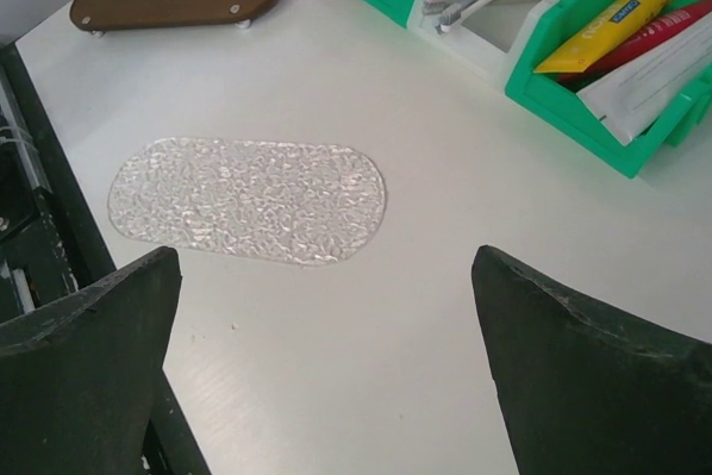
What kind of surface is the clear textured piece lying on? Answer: A smooth white tabletop
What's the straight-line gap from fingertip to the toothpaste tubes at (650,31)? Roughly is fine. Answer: roughly 15 in
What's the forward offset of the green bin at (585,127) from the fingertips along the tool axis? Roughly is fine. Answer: roughly 8 in
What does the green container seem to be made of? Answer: It seems to be made of plastic.
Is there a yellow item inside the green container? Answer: Yes, there is.
